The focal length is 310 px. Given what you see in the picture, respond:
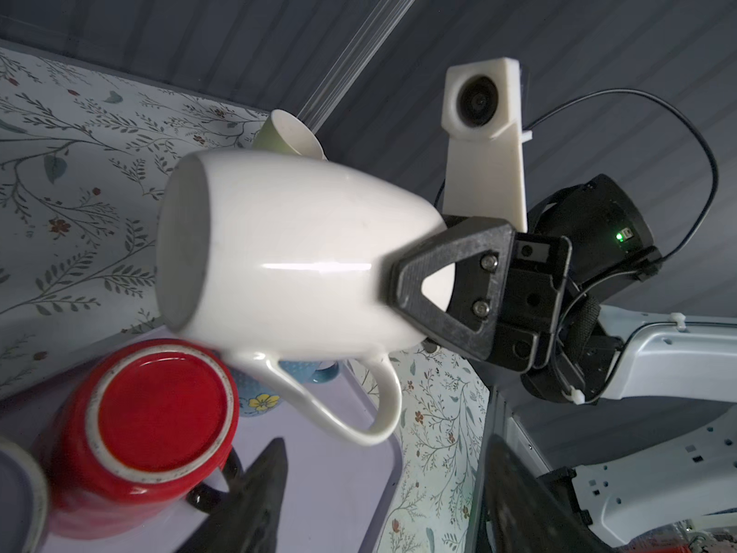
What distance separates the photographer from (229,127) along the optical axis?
0.506m

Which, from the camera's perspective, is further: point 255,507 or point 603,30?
point 603,30

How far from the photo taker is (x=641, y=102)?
1.567 ft

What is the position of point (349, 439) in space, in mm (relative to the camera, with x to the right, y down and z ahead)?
(-7, 57, 116)

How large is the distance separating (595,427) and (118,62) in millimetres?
998

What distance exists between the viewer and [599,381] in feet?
0.769

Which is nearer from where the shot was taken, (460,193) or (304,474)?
(460,193)

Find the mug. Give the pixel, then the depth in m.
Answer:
(288, 249), 0.089 m

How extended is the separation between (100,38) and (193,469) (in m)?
0.485

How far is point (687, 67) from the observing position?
445 mm

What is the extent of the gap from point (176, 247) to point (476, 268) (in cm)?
11.9

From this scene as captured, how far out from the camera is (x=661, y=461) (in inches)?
12.18

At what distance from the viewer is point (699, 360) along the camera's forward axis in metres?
0.219

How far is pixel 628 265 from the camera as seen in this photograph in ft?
0.655

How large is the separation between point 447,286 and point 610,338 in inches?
7.16

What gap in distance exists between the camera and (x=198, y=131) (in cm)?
45.0

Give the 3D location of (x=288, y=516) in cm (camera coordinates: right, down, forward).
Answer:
(-6.8, 19.1, 26.9)
